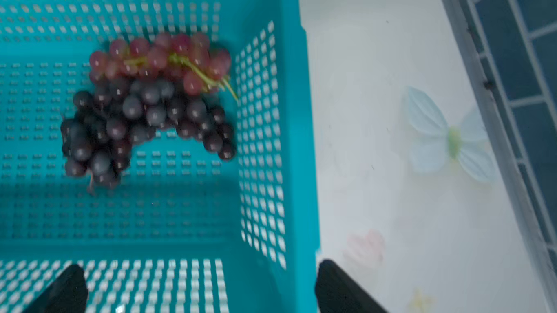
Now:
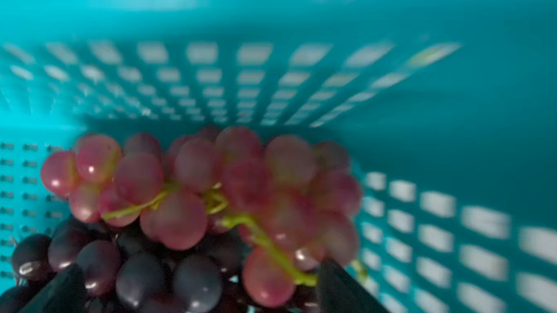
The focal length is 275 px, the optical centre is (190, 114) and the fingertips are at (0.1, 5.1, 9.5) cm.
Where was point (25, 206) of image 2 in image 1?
[66, 97]
